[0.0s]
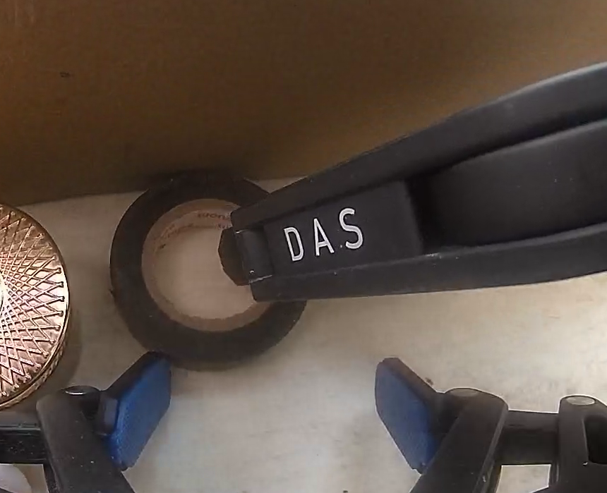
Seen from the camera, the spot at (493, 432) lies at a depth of 3.4 in.
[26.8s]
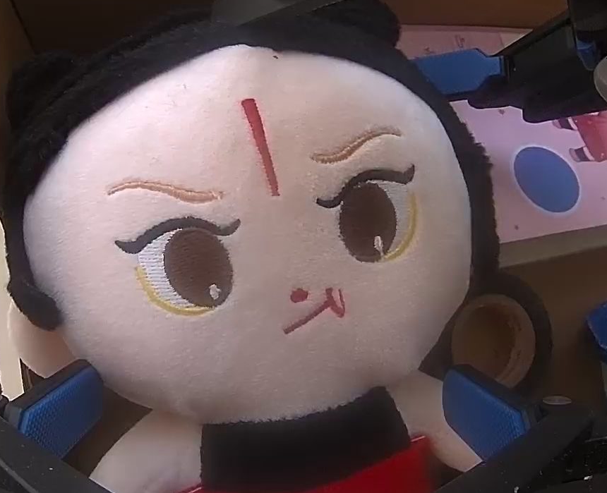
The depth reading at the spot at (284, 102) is 5.3 in.
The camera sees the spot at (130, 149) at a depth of 5.1 in.
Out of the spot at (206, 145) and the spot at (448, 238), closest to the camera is the spot at (206, 145).
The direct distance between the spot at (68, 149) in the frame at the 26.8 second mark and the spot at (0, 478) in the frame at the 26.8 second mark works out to 3.8 in.
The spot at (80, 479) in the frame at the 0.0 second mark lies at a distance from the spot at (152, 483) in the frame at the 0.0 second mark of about 3.1 in.
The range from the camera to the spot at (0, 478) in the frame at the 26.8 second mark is 2.7 in.
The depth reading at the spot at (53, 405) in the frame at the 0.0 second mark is 3.6 in.
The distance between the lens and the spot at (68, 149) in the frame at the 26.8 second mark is 5.4 in.
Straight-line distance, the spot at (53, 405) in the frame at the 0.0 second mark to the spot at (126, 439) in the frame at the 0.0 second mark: 0.7 in.
